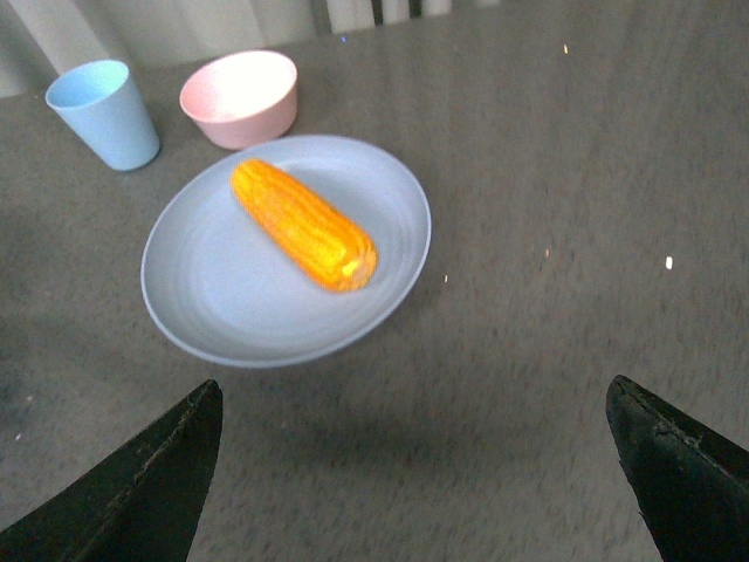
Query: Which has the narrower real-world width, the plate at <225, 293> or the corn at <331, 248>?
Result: the corn
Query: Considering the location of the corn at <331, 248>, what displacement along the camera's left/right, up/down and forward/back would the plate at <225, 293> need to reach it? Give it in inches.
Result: 3.4 in to the right, 1.2 in up and 1.6 in back
